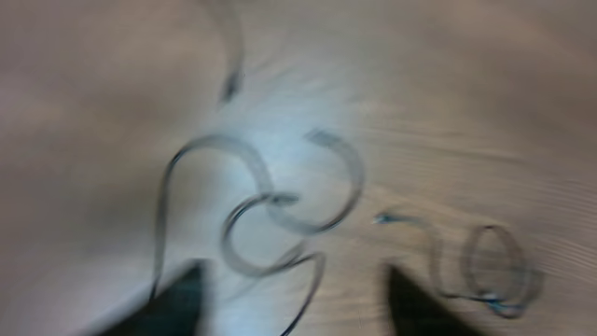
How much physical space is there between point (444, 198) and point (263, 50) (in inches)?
14.51

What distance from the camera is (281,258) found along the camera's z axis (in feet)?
1.38

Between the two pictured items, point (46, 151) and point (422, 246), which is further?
point (422, 246)

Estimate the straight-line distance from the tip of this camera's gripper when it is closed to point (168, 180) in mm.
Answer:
321

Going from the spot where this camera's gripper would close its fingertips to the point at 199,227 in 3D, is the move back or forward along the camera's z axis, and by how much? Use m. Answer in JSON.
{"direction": "forward", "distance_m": 0.290}

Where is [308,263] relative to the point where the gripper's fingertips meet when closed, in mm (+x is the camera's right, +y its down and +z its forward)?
(13, 102, 338)

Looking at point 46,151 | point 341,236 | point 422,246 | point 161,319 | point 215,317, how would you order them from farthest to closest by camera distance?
point 422,246 > point 341,236 > point 215,317 > point 46,151 > point 161,319

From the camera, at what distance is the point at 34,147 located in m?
0.33

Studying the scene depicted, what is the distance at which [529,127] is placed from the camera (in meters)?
0.56

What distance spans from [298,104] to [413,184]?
0.740ft

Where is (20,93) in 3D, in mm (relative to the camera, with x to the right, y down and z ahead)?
(-301, -81, 324)

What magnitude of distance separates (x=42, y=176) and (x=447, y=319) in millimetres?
416

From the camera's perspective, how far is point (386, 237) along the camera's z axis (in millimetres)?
471

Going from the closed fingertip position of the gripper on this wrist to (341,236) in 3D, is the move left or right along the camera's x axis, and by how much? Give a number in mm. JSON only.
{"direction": "right", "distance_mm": 63}

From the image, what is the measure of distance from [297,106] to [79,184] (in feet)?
0.92

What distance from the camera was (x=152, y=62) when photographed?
1.187 ft

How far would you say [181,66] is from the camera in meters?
0.37

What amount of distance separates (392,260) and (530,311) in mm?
340

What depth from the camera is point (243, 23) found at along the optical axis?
15.45 inches

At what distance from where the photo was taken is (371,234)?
46.3 cm

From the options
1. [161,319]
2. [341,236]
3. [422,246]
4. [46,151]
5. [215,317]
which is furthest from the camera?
[422,246]

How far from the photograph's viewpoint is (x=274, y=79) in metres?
0.41

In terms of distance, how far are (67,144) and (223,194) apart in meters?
0.18

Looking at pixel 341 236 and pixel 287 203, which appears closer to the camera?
pixel 287 203

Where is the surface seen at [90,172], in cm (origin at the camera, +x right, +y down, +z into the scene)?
(-24.2, 0.4, 34.6)

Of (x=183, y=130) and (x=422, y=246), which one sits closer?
(x=183, y=130)

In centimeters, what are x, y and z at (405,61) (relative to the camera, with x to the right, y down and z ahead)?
(16.4, -16.7, 46.9)
